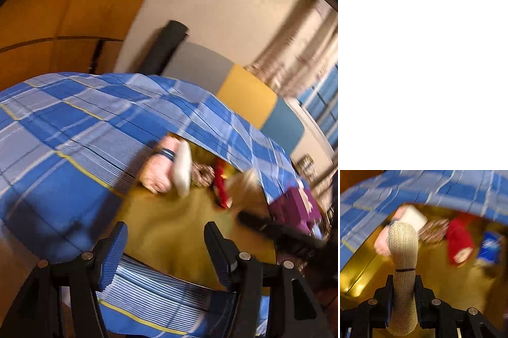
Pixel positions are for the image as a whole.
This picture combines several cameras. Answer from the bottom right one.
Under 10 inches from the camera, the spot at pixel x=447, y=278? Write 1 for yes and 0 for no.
1

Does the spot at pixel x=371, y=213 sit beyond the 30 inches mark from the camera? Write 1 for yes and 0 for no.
0

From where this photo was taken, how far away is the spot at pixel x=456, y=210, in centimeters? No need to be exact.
Close to 25 centimeters.

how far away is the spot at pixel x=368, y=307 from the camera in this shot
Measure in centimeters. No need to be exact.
The spot at pixel x=368, y=307 sits about 7 centimeters away.

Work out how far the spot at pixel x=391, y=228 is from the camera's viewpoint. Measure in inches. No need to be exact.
4 inches or so.

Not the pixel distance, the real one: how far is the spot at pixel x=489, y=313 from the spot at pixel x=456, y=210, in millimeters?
Approximately 210 millimeters.

